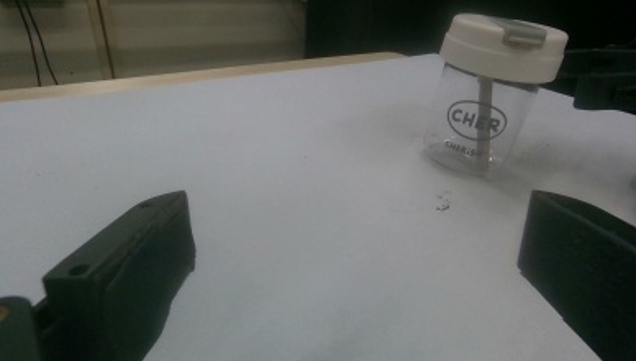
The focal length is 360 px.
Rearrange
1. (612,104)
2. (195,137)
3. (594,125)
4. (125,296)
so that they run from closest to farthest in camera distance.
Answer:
(125,296), (612,104), (195,137), (594,125)

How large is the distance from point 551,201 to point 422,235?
142 millimetres

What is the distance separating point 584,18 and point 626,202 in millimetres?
633

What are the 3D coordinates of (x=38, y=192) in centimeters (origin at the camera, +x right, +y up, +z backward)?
(-17.0, -0.7, -21.4)

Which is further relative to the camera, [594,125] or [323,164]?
[594,125]

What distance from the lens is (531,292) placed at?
0.630 feet

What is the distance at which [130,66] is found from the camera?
140.8 centimetres

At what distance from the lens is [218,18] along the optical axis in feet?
5.143

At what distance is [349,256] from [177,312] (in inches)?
3.62

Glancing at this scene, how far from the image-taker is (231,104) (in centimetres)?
36.4

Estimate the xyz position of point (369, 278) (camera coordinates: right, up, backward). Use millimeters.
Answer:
(27, -52, -187)

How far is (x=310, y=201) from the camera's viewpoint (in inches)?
9.44

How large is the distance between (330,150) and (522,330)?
18.8 cm

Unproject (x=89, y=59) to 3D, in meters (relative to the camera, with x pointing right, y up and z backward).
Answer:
(-0.824, 0.434, -1.269)

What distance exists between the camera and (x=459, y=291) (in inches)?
7.35

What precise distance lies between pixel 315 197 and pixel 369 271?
71mm

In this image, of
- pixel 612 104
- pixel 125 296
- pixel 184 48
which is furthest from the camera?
pixel 184 48

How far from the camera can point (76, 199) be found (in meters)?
0.213

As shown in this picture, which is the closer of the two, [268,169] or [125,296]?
[125,296]

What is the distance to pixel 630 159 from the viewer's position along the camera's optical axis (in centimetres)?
36.1

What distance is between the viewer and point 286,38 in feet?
6.110

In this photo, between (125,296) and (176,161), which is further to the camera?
(176,161)

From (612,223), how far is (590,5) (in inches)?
34.56
